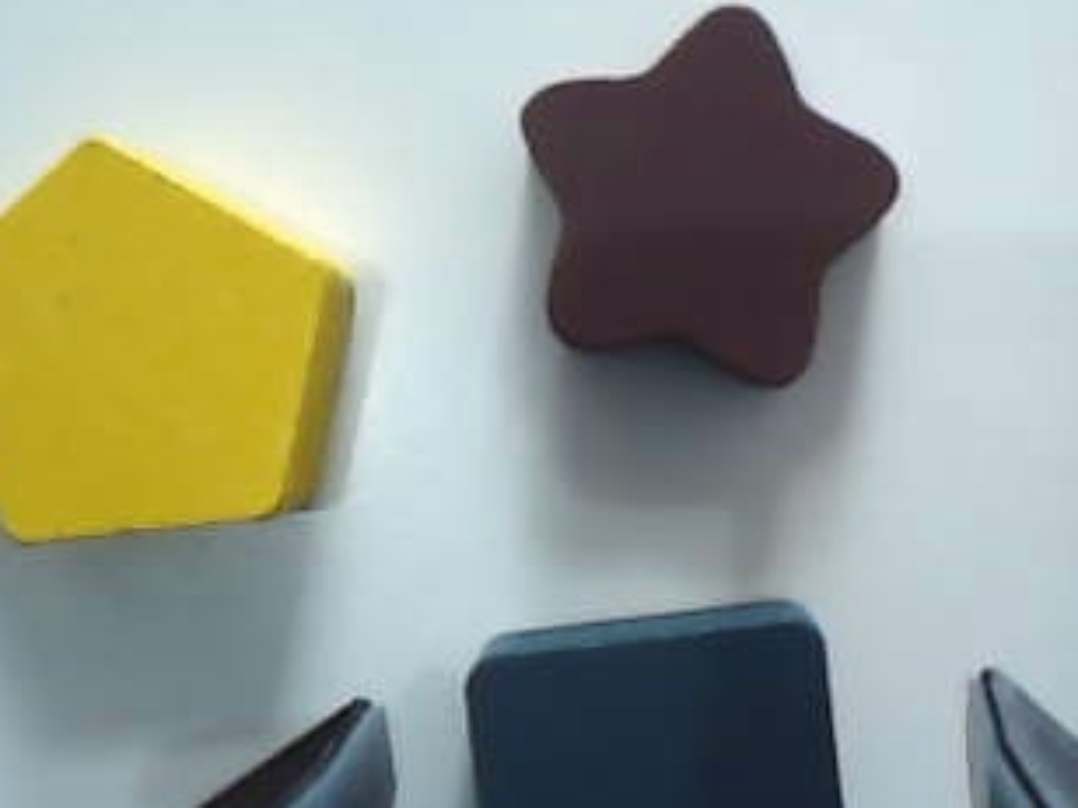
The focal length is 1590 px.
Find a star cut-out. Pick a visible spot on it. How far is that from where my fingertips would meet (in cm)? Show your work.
Where the fingertips would meet: at (674, 732), depth ≈ 13.7 cm
Star cut-out: at (705, 190), depth ≈ 14.1 cm
Ahead = object depth - fingertip depth = 14.1 - 13.7 = 0.4 cm
Right of the fingertips ≈ 0.3 cm
Down from the fingertips ≈ -4.7 cm
Distance = √(ahead² + right² + down²) = √(0.4² + 0.3² + (-4.7)²) = 4.7 cm
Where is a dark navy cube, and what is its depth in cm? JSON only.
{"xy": [659, 795], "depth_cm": 14.2}
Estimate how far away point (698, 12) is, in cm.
15.0
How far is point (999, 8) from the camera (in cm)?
15.0
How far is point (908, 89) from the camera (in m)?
0.150
